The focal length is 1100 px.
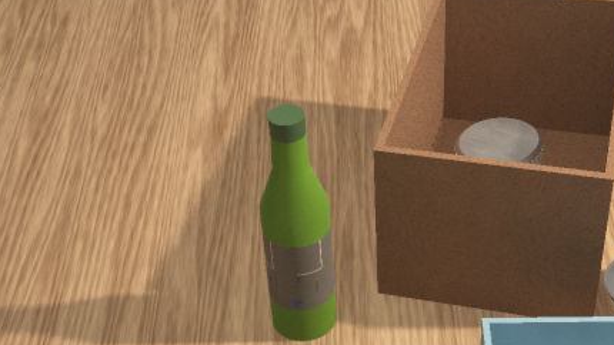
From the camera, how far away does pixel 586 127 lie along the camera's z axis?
1.218m

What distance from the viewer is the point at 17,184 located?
1.218 meters

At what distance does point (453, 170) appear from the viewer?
3.063 ft

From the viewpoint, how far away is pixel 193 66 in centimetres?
138.9

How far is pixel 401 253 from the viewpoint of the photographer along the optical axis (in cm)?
100.8

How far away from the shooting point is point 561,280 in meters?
0.974

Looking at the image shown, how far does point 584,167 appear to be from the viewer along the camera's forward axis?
117.6 centimetres

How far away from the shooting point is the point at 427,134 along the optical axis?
3.836ft

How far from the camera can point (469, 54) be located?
1203 millimetres
